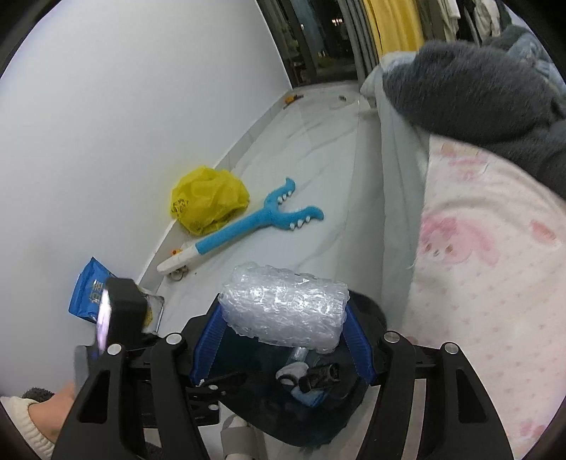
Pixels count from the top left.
Operator: From this vantage point, how far off is the point at (182, 148)?
Robot: 879mm
Operator: What is the Euclidean distance between the point at (341, 105) and the point at (282, 233)?
Robot: 1197mm
Operator: The point at (422, 287) is how far from the camera?
Robot: 127mm
